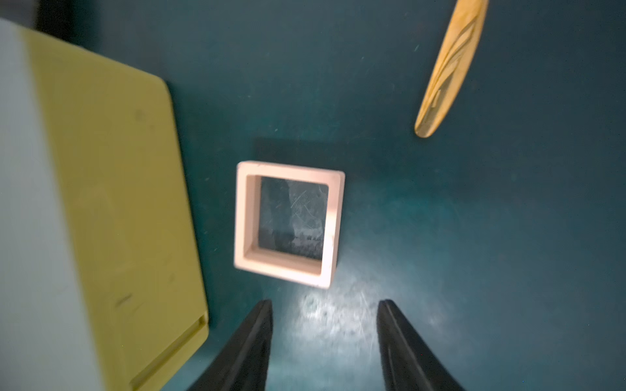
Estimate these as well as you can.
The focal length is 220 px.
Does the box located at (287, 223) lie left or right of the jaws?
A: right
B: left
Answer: B
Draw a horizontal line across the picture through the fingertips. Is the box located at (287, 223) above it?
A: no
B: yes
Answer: B
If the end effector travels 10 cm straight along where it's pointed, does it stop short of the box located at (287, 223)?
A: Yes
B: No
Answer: B
